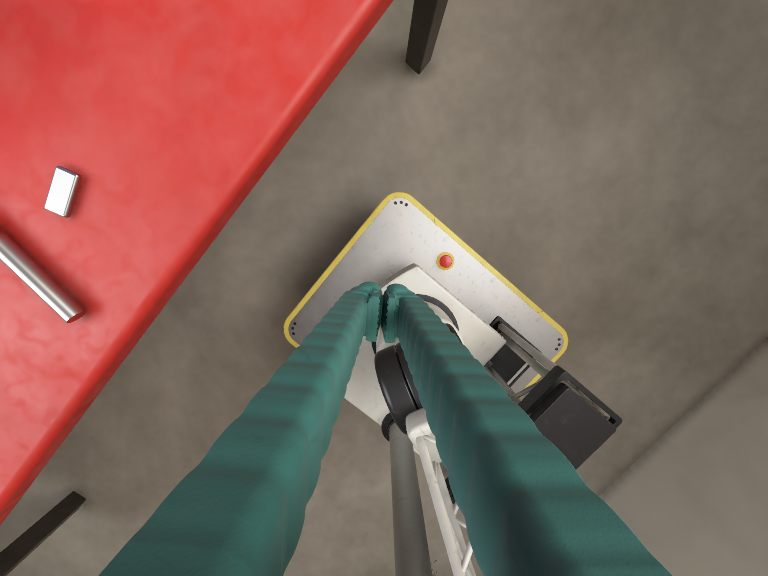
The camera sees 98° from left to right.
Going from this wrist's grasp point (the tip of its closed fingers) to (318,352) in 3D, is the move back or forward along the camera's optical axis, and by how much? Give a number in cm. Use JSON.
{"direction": "back", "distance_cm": 15.8}

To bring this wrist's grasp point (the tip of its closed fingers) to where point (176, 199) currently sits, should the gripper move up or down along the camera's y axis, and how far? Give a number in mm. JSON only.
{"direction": "up", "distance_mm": 117}

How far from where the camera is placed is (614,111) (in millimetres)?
1093

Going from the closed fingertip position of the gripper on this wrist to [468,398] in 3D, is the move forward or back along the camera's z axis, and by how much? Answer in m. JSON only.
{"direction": "back", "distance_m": 0.186}

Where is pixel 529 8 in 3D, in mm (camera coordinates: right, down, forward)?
(451, -867, 1040)

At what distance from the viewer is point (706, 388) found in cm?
126.0

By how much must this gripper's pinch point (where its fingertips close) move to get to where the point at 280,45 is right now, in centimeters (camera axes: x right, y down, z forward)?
(-10.4, -26.8, 4.1)

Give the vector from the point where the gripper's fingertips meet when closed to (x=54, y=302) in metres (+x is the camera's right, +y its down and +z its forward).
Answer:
(-0.357, -0.004, 0.063)

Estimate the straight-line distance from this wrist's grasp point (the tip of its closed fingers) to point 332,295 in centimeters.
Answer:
61.3

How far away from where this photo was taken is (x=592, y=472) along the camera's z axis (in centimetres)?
131.4

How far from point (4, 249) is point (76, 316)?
0.314 ft

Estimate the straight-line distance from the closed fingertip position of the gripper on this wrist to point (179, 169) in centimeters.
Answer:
27.1

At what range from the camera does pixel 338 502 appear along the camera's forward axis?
1.326 metres

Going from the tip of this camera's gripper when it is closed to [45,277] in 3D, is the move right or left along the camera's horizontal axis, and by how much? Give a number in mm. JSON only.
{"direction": "left", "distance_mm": 371}

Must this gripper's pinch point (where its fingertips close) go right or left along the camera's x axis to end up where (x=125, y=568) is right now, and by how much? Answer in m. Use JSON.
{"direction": "left", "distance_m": 0.037}

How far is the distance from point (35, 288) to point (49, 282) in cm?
1.3

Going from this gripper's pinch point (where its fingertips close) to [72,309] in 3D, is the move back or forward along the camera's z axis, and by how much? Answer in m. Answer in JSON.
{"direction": "forward", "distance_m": 0.069}

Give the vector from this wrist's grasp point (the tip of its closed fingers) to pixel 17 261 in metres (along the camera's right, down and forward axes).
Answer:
(-0.391, -0.049, 0.057)

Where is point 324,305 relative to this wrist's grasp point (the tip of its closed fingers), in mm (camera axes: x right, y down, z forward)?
(-158, 27, 602)
